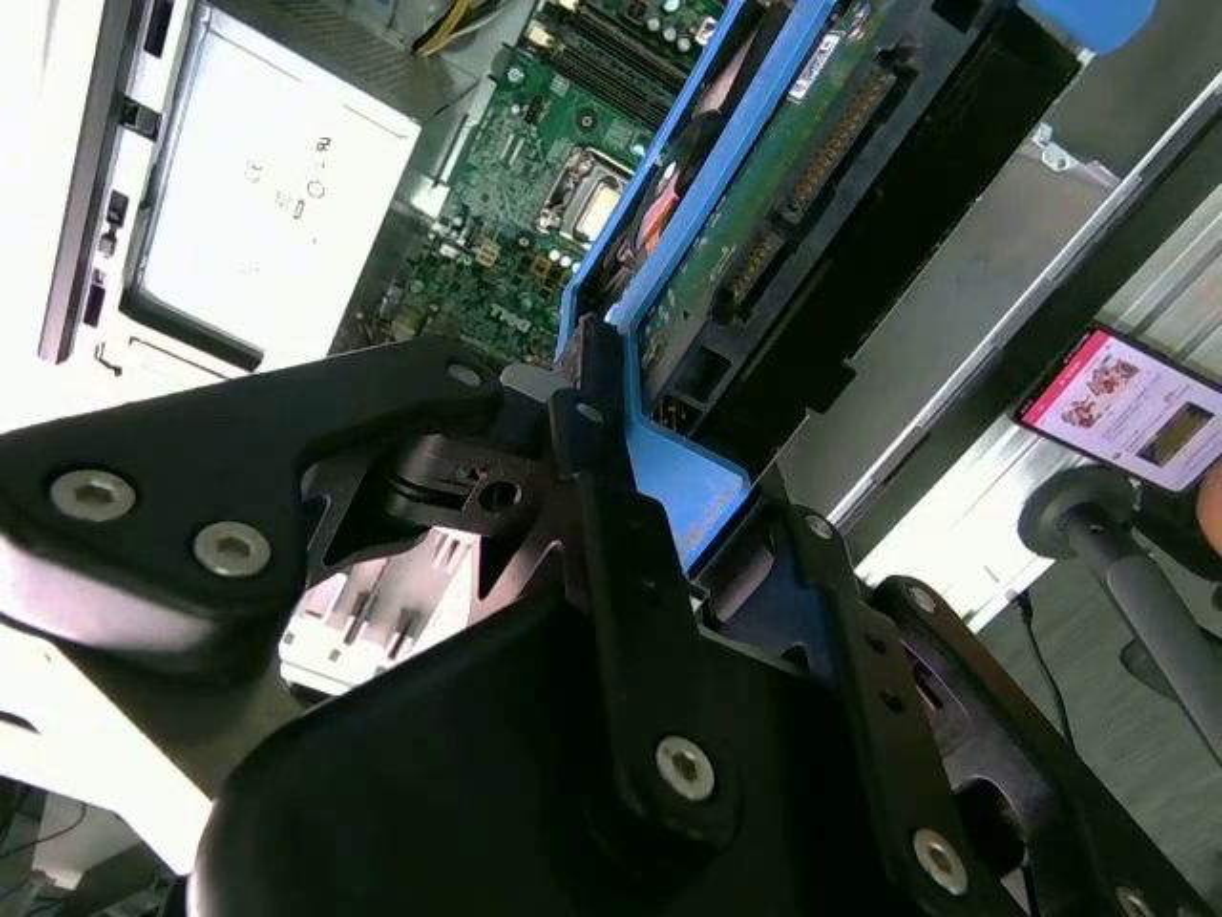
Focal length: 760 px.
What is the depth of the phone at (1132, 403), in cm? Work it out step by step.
True span ≈ 8.1 cm
Endpoints: (1105, 462), (1156, 353)
Span in pixels = sqrt((1156 - 1105)^2 + (462 - 353)^2) = 120 px
Depth = focal length * true span / span in pixels = 760 * 8.1 / 120 = 51.3 cm
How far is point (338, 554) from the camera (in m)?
0.10
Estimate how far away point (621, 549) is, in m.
0.09
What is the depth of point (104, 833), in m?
1.91
